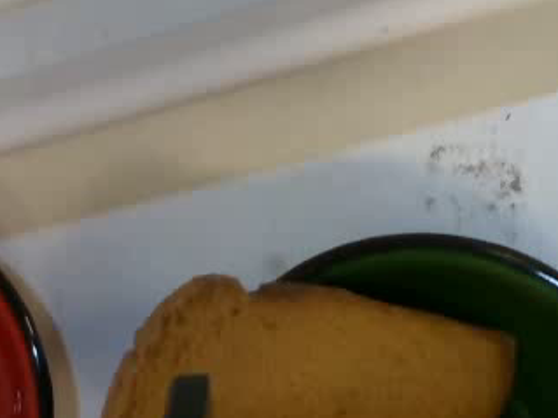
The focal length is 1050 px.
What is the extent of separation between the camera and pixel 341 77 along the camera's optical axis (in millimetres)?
395

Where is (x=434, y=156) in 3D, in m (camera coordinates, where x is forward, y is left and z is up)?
(0.388, -0.057, 0.019)

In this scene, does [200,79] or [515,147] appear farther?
[515,147]

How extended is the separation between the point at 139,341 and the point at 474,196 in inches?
5.54

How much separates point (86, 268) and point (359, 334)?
128mm

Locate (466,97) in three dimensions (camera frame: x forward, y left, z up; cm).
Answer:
(38.6, -6.8, 4.1)

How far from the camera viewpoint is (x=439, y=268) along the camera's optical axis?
33.8 centimetres

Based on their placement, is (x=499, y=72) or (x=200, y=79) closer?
(x=200, y=79)

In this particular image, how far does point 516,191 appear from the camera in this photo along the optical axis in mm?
381

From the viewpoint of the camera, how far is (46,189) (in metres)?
0.415

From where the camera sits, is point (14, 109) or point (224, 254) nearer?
point (14, 109)

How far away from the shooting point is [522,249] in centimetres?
38.0

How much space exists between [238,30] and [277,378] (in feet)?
0.358

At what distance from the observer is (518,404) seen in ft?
1.228

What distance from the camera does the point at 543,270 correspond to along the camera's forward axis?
1.093 ft

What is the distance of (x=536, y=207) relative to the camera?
380 millimetres

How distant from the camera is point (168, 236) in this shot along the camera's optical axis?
0.405 metres

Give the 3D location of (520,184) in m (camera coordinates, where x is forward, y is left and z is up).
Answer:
(0.381, -0.086, 0.009)

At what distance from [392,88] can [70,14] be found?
131mm

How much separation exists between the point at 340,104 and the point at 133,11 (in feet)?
0.295

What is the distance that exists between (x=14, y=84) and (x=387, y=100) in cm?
14.9
